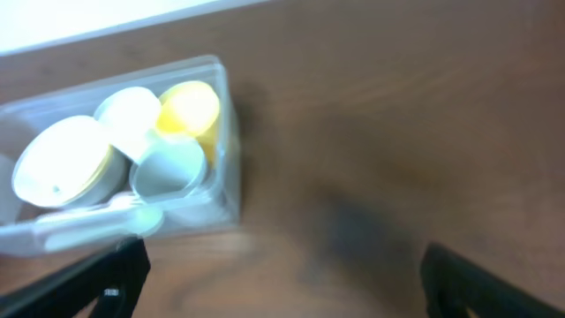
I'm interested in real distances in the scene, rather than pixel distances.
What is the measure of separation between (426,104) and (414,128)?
4.4cm

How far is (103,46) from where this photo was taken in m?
0.62

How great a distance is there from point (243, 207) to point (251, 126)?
12.4 cm

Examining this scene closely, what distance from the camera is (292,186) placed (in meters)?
0.34

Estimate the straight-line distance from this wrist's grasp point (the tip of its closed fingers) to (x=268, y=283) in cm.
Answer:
21.7

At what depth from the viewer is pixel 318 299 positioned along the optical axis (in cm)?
27.4

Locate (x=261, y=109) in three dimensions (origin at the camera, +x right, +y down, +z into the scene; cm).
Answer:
(-2.7, -7.1, 42.5)

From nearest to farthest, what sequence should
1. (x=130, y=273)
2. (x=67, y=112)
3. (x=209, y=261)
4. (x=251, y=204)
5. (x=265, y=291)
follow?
(x=130, y=273), (x=265, y=291), (x=209, y=261), (x=251, y=204), (x=67, y=112)

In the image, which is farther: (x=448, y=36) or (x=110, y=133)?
(x=448, y=36)

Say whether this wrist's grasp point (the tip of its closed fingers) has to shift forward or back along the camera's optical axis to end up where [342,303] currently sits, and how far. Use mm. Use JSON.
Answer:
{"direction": "forward", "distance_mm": 174}

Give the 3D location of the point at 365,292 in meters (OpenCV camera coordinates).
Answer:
(0.081, 0.128, 0.269)

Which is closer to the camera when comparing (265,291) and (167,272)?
(265,291)

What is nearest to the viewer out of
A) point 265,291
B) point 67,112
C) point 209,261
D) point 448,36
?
point 265,291

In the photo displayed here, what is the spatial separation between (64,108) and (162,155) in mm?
184

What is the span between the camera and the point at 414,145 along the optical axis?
0.34m

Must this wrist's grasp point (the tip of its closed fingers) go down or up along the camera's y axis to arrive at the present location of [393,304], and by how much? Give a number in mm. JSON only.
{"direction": "down", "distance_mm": 99}

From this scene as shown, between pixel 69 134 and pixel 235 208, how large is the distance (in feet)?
0.79

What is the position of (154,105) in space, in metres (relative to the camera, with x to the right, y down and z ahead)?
(-0.147, -0.061, 0.336)

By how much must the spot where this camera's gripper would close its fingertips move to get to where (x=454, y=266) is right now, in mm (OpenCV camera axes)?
(48, -5, -18)

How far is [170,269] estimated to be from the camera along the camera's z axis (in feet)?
1.04

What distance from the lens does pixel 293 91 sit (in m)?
0.43

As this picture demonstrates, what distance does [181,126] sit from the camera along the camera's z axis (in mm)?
331

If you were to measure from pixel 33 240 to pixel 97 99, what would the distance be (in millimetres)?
177

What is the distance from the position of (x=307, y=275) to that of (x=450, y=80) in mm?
318

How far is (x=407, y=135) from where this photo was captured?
0.35m

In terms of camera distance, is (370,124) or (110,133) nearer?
(110,133)

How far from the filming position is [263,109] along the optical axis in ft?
1.39
